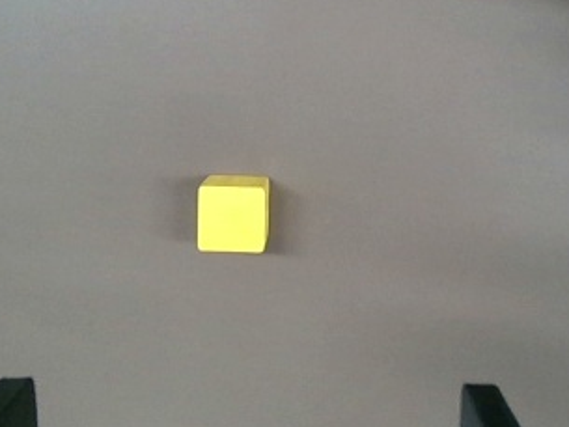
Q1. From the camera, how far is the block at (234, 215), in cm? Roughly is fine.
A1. The camera is 54cm from the block at (234, 215).

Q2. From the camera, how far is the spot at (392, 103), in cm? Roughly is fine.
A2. The camera is 56cm from the spot at (392, 103).

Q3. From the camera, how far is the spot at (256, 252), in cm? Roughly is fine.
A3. The camera is 59cm from the spot at (256, 252).

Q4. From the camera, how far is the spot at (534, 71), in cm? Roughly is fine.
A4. The camera is 55cm from the spot at (534, 71).

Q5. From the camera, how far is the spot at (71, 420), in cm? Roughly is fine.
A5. The camera is 63cm from the spot at (71, 420).

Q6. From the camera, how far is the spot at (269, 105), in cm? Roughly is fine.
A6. The camera is 56cm from the spot at (269, 105).

